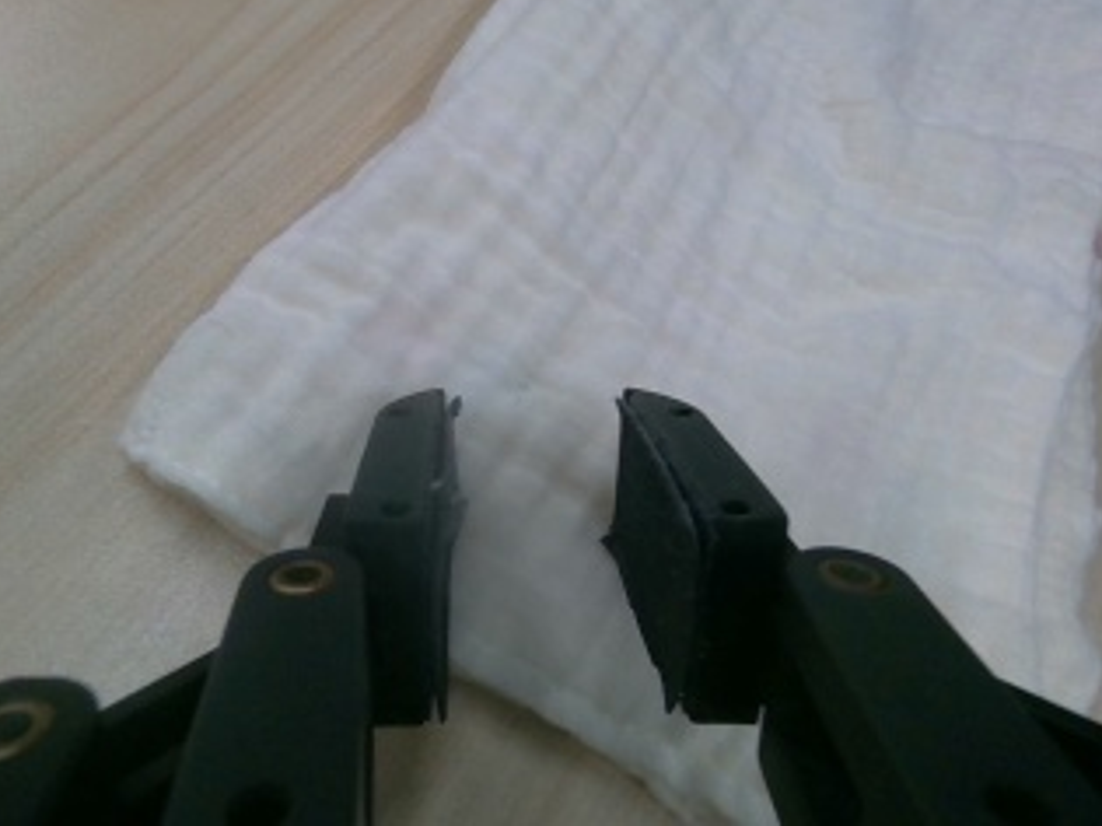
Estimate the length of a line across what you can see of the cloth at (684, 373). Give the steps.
Real size: about 16.7 cm
Endpoints: (200, 319), (1094, 420)
Size in pixels = sqrt((1094 - 200)^2 + (420 - 319)^2) = 900 px
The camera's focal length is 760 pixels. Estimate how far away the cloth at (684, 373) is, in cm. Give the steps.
Distance from the camera = focal length * real size / size in pixels = 760 * 16.7 / 900 = 14.1 cm
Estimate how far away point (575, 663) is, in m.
0.11
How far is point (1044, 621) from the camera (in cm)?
12.7
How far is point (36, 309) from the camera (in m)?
0.12
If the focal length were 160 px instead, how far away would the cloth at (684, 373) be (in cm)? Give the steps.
Distance from the camera = focal length * real size / size in pixels = 160 * 16.7 / 900 = 3.0 cm
